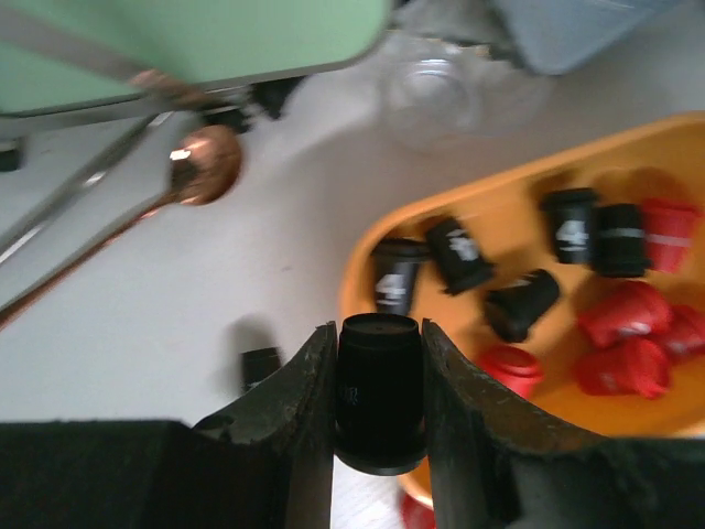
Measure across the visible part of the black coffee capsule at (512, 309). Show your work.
Actual size ≈ 4.7 cm
Edge pixels: (493, 329), (549, 273)
Size in pixels = √((549 - 493)² + (329 - 273)²) = 79 px
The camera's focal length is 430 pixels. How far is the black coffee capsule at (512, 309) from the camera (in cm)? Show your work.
Distance from the camera = focal length · actual size / size in pixels = 430 · 4.7 / 79 = 25.6 cm
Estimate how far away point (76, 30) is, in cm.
17.1
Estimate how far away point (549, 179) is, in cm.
26.8
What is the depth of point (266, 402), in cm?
8.5
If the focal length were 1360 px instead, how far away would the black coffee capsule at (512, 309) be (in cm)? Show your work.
Distance from the camera = focal length · actual size / size in pixels = 1360 · 4.7 / 79 = 80.9 cm
